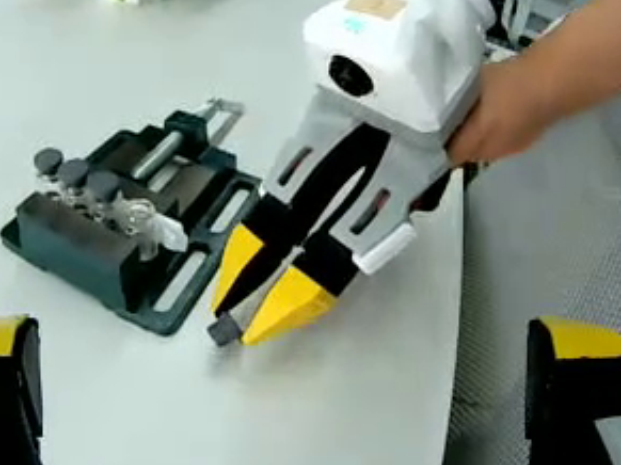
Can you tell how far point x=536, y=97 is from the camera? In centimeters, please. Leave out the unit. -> 22.1
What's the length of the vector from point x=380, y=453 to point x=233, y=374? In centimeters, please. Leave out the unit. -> 8.8
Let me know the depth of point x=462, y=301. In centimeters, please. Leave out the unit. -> 33.3
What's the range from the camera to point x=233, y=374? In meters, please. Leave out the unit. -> 0.234
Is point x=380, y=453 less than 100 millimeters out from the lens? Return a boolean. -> False
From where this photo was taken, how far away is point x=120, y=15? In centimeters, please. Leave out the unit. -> 56.9
